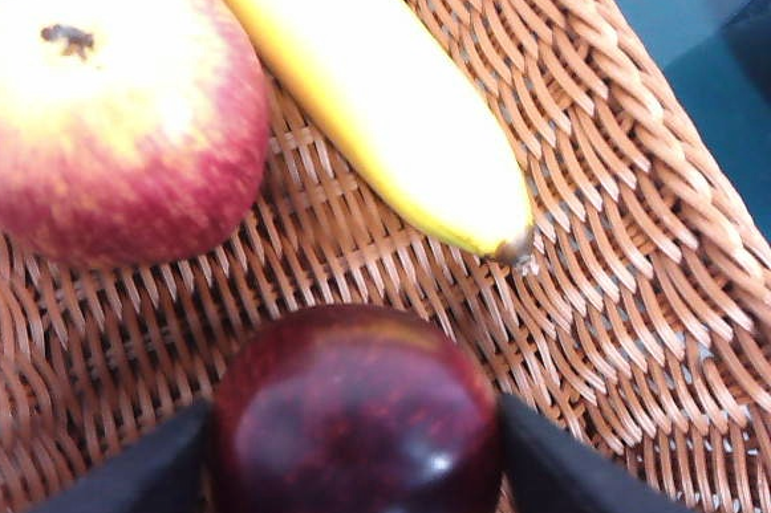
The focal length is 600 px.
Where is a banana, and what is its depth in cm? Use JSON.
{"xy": [373, 97], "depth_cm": 14.8}
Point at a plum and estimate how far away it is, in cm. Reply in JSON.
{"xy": [353, 447], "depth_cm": 9.7}
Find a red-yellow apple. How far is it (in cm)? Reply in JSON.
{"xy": [96, 101], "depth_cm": 11.3}
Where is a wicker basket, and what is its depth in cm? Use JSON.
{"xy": [665, 283], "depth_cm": 14.2}
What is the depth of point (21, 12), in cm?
11.6
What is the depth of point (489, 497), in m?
0.105
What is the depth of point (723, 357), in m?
0.135
